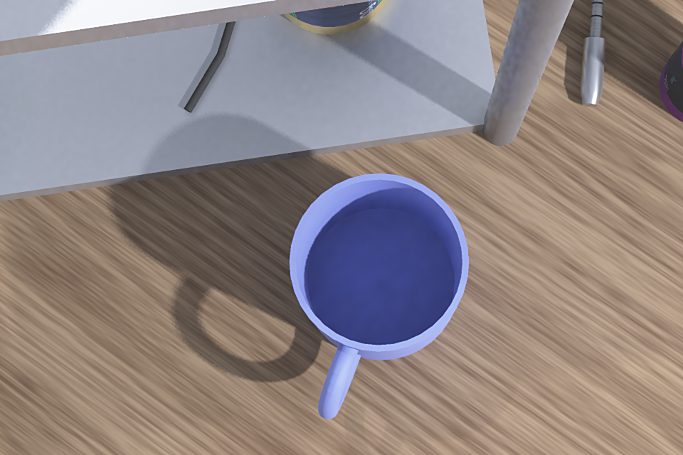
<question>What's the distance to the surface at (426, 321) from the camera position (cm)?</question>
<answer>74.9</answer>
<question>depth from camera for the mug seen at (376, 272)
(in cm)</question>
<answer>75.3</answer>
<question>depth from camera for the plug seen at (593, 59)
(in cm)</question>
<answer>75.7</answer>
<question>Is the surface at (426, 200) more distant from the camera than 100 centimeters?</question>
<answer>no</answer>
